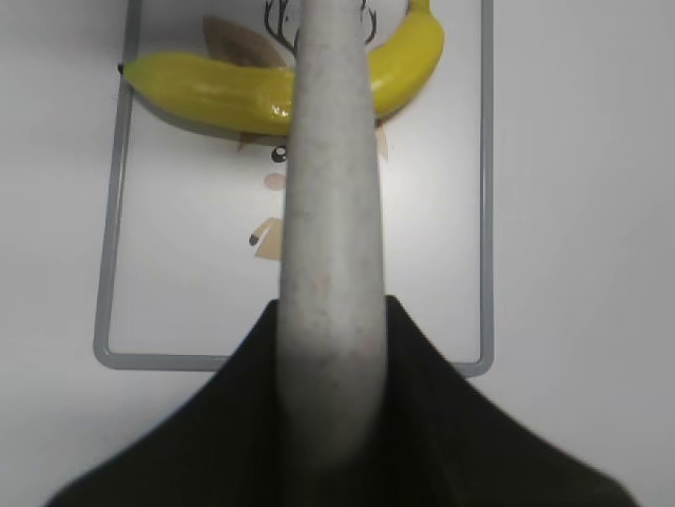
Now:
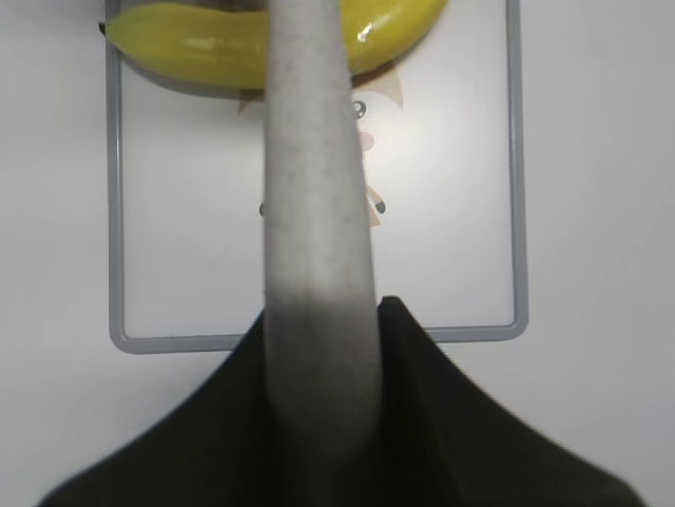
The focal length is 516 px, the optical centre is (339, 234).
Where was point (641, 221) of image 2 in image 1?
[594, 279]
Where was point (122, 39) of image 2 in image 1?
[138, 80]
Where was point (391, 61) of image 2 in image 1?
[380, 120]
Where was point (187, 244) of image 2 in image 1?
[178, 270]
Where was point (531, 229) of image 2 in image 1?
[495, 279]
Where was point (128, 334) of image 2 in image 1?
[111, 349]
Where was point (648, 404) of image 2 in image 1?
[594, 449]
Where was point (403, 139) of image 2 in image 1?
[385, 189]
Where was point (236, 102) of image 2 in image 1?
[236, 143]
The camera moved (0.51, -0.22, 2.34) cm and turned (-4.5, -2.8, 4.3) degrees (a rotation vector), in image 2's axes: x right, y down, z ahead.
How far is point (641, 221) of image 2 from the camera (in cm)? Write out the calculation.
Same point in image 1: (594, 279)
Lens distortion: small
Corrected for the turn = (594, 279) rotated by (4.5, 2.8, -4.3) degrees = (627, 218)
Shift in x = 627 − 641 = -14 px
Pixels from centre = 627 − 339 = 288 px
Depth = (focal length × move right − pixels from centre × move ahead) ÷ shift = (516 × 0.51 − 288 × 2.34) ÷ (-14) = (263.16 − 673.92) ÷ (-14) = -410.76 ÷ (-14) = 29.3 cm
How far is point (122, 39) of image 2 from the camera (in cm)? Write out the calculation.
Same point in image 1: (138, 80)
Lens distortion: small
Corrected for the turn = (138, 80) rotated by (4.5, 2.8, -4.3) degrees = (149, 53)
Shift in x = 149 − 122 = 27 px
Pixels from centre = 149 − 339 = -190 px
Depth = (focal length × move right − pixels from centre × move ahead) ÷ shift = (516 × 0.51 − (-190) × 2.34) ÷ 27 = (263.16 − (-444.6)) ÷ 27 = 707.76 ÷ 27 = 26.2 cm
